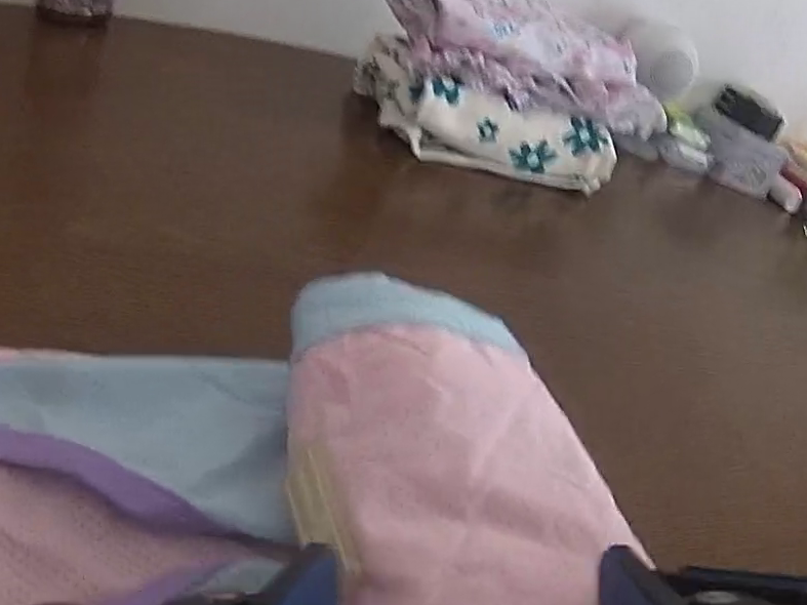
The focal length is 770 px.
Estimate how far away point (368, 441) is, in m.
0.20
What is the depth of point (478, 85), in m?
0.46
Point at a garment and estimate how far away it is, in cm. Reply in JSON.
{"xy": [449, 123], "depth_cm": 46.7}
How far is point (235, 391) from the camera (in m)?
0.23
